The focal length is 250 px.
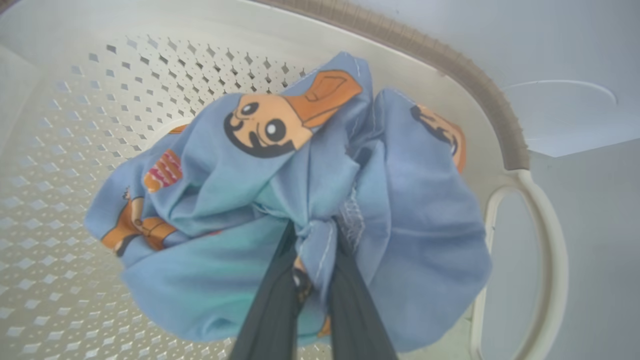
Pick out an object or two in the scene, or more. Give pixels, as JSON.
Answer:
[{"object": "clothes", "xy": [225, 210]}]

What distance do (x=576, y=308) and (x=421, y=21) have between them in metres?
0.336

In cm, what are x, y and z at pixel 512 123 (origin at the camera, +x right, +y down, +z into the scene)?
(9.7, -2.6, 12.0)

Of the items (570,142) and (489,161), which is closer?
(489,161)

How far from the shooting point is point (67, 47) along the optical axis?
0.130 metres

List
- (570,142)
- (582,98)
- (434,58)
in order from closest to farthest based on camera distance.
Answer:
1. (434,58)
2. (582,98)
3. (570,142)

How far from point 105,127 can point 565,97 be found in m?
0.350

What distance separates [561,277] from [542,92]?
153mm

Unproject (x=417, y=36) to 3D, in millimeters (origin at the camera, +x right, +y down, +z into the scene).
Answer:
(51, -73, 125)

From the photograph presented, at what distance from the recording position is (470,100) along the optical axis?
0.429ft

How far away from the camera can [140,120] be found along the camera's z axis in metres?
0.197

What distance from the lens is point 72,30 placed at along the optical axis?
0.410 feet

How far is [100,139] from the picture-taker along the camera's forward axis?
17.5 centimetres

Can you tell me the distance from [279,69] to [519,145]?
146 millimetres

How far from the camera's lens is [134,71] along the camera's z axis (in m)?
0.165

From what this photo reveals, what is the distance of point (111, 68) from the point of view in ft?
0.510

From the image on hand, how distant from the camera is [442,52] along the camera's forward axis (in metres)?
0.125

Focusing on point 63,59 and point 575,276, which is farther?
point 575,276
